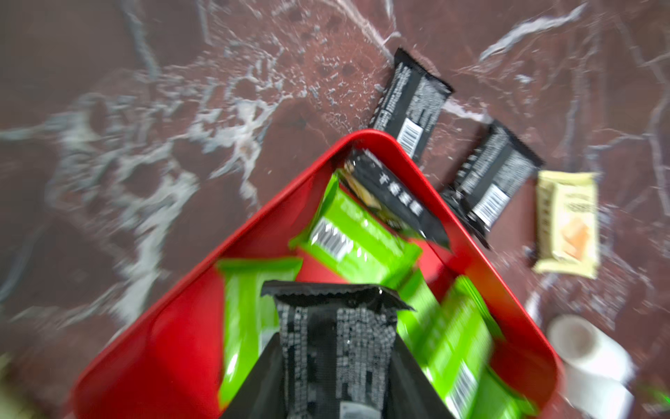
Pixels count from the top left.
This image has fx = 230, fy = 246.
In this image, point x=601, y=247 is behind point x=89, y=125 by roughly 3 inches.
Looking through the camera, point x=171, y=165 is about 6 inches away.
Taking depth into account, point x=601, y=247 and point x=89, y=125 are 16 inches apart.
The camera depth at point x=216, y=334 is 6 inches.
